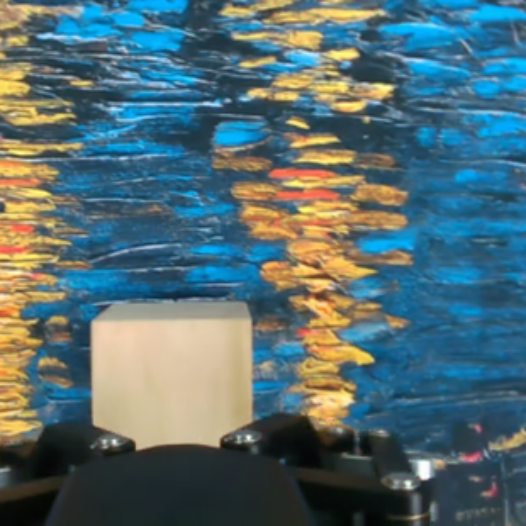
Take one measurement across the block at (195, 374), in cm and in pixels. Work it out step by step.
Actual size ≈ 5.8 cm
Endpoints: (92, 374), (251, 374)
Size in pixels = 251 - 92 = 159 px
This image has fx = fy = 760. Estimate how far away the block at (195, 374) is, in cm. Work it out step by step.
Distance = focal length * actual size / size in pixels = 760 * 5.8 / 159 = 27.7 cm
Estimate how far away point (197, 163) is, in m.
0.335
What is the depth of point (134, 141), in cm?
33.6
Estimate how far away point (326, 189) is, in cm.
33.3
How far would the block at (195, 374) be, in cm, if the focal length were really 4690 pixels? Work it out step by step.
Distance = focal length * actual size / size in pixels = 4690 * 5.8 / 159 = 171.1 cm
